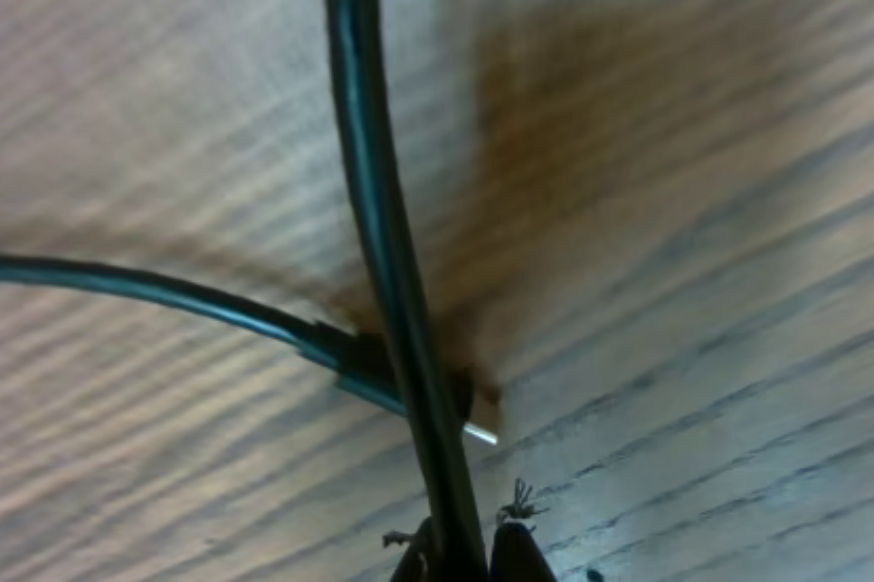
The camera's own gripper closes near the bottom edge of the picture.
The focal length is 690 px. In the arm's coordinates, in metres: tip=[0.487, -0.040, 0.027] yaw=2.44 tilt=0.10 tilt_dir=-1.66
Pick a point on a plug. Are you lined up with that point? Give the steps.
Plug: at (372, 374)
Spot straight below the gripper: (499, 437)
Offset right in the image ≈ -0.022 m
Offset up in the image ≈ 0.013 m
Image right, in the arm's axes = (cos(yaw), sin(yaw)) = (cos(2.44), sin(2.44)) = (-0.764, 0.645)
Image up, in the arm's axes = (-sin(yaw), cos(yaw)) = (-0.645, -0.764)
Move = offset right * image right + offset up * image up = -0.022 * (-0.764, 0.645) + 0.013 * (-0.645, -0.764) = (0.008, -0.024) m
Goal = tip + move = (0.487, -0.040) + (0.008, -0.024) = (0.495, -0.064) m
Length of the move = sqrt(0.008^2 + (-0.024)^2) = 0.025 m
Lined up (within 0.02 m)? 0.025 >= 0.02, so no
